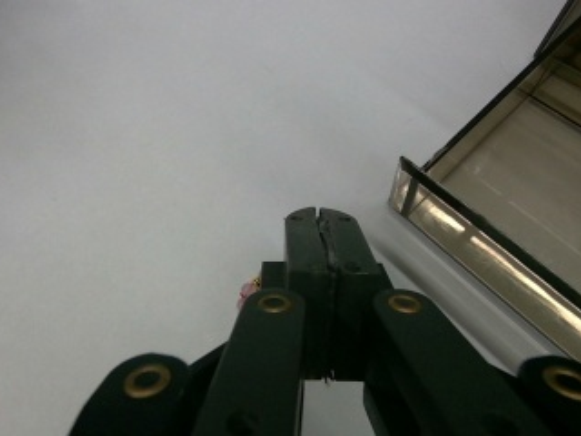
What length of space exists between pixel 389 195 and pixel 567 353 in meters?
0.067

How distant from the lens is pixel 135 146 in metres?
0.153

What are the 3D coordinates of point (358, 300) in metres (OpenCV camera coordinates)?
(0.012, 0.015, 0.071)

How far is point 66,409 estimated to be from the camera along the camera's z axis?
0.388 feet

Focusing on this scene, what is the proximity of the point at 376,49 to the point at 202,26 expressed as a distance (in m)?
0.077

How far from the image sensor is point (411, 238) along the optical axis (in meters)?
0.128

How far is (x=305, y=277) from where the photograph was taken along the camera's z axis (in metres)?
0.072

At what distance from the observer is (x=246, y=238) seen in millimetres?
134

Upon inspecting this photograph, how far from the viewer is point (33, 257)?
0.457ft

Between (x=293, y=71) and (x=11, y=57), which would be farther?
(x=11, y=57)

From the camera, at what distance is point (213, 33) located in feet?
0.563

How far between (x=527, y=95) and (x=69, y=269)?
17.3 centimetres

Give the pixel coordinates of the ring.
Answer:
(247, 289)

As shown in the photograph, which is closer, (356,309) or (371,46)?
(356,309)

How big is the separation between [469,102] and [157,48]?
131 mm

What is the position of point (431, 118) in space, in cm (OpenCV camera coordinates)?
(5.1, -3.6, 14.4)

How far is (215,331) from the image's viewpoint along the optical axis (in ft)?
0.403
